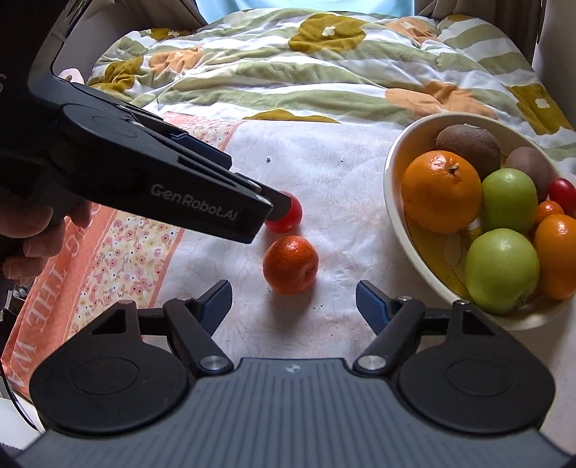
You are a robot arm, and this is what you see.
> how far away is the small mandarin near (291, 265) from the pink floral cloth strip near (108, 252)
Answer in centimeters. A rough figure will do.
around 21 cm
> Checking: how far is the spot at (477, 67) from my camera right now? Answer in centimeters. A rough figure will do.
around 51 cm
> Could you estimate how far the pink floral cloth strip near (108, 252) is from the camera? Answer in centimeters. A rough figure will do.
around 24 cm
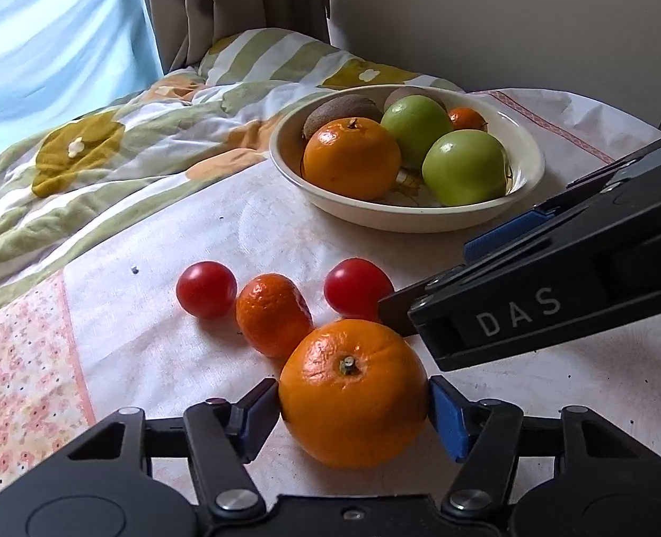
> how far away is the spot at (113, 59) from the large orange near (353, 393)
Answer in centimeters. A rough figure will do.
around 148 cm
> Checking: how far is the small mandarin near (274, 314) from my camera right now? Answer in centimeters. A rough figure will do.
around 17 cm
> Could you estimate how far the spot at (640, 40) is from the camera? Answer in centimeters. A rough figure will do.
around 51 cm
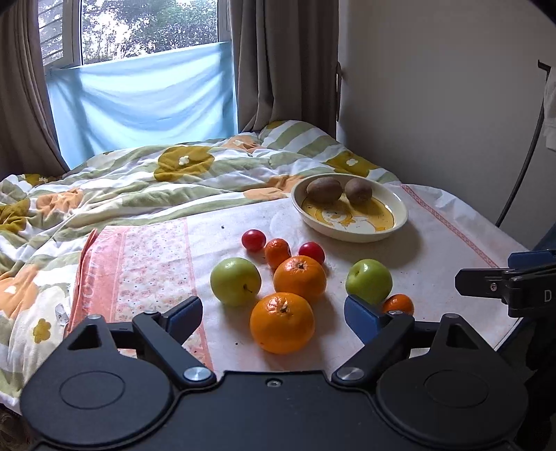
> how far away is the cream bowl near (400, 215) from the spot at (440, 294)
Answer in centimeters. A rough figure will do.
around 16 cm
> Checking: how far is the spot at (258, 444) from my camera right now? Answer in centimeters. A rough figure will do.
around 4 cm
> Could you estimate how far the spot at (321, 380) is from the camera? Answer in centimeters. A rough figure will do.
around 6 cm
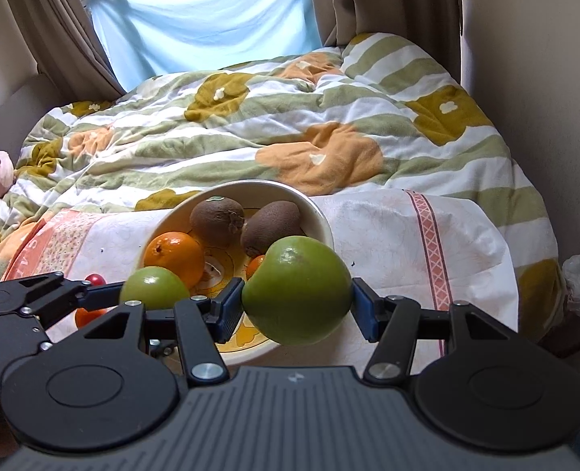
> how far away is the spot at (219, 39) from the spot at (359, 80)
Answer in centimeters. A rough figure will do.
around 81 cm
> Checking: how far is the cloth near (391, 227) from my camera right now? Answer in centimeters. A rough figure will do.
around 29 cm
> Could you estimate how far the spot at (359, 80) is from the camera? Answer in centimeters. A rough figure will do.
around 86 cm
